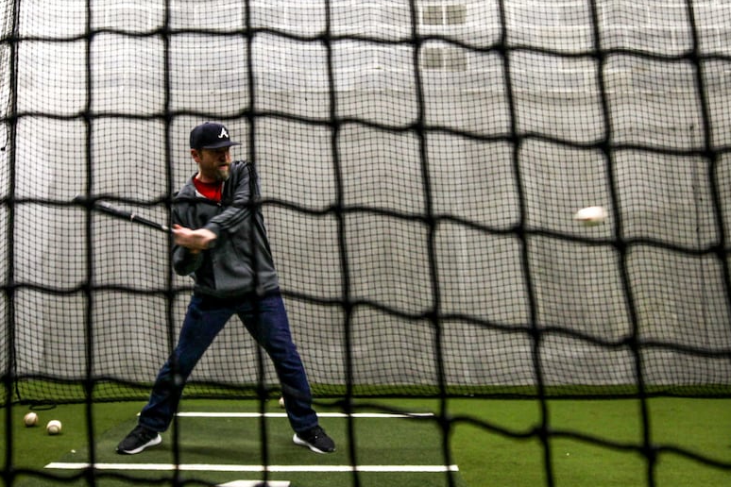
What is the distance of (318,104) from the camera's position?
601cm

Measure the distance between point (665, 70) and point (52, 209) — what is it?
509 cm

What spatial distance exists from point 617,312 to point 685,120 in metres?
1.69

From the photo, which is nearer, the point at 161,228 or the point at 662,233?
the point at 161,228

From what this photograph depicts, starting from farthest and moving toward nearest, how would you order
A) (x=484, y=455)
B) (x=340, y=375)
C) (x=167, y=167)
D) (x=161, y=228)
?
(x=340, y=375) → (x=484, y=455) → (x=161, y=228) → (x=167, y=167)

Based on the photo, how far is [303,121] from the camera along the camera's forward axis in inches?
78.2

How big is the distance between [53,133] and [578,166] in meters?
4.28

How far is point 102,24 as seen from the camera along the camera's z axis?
5806mm

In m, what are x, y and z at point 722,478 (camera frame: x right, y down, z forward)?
(1.45, 0.95, 3.08)

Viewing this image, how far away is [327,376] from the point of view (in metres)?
5.77

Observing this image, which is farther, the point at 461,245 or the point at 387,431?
the point at 461,245

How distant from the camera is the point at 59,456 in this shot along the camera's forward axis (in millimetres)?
3481

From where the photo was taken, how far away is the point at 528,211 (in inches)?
231

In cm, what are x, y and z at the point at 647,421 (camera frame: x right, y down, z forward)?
(64, 40, 171)

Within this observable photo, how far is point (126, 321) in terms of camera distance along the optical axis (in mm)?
5638

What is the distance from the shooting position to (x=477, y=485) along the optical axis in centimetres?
297

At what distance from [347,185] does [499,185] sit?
1.17 meters

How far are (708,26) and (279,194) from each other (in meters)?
3.71

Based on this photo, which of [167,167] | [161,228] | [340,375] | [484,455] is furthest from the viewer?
[340,375]

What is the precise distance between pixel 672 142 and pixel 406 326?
2.65m

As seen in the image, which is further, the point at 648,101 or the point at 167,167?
the point at 648,101

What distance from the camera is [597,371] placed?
5970mm

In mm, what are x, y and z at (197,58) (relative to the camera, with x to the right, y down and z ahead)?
(-1390, -1540, 6055)
